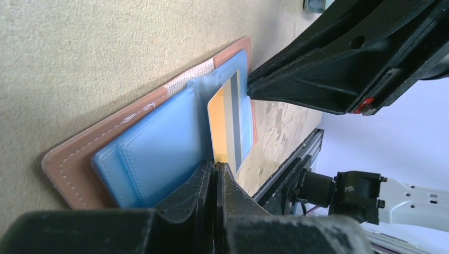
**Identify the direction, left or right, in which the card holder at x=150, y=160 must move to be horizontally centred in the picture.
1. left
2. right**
2

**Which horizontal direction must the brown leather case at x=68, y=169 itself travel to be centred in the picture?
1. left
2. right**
2

